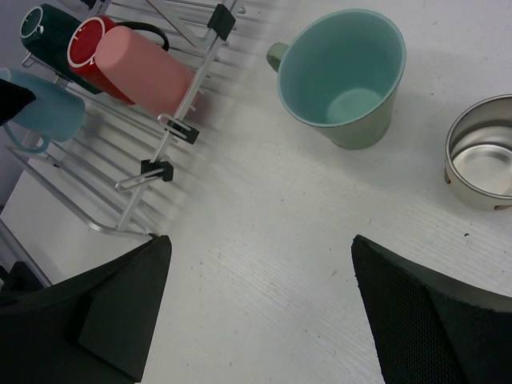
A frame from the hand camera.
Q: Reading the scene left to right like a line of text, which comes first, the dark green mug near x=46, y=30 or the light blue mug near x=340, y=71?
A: the dark green mug
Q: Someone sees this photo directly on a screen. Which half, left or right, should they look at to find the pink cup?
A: left
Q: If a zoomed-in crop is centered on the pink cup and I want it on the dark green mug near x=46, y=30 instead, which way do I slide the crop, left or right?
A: left
